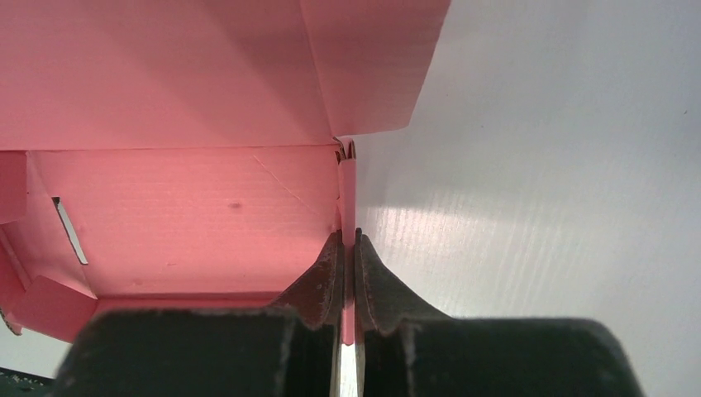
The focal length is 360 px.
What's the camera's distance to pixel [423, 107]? The picture puts pixel [423, 107] at a depth of 14.4 cm.
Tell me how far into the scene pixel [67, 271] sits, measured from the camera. The range from the camera to pixel [67, 271] is 15.1 cm.
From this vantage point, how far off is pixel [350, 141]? The distance between the lens and pixel [350, 141] is 13.0 cm.
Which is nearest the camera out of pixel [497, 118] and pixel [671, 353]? Looking at pixel [497, 118] and pixel [671, 353], what sits nearer the lens is pixel [497, 118].
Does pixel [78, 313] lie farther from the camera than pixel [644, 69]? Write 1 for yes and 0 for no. 1
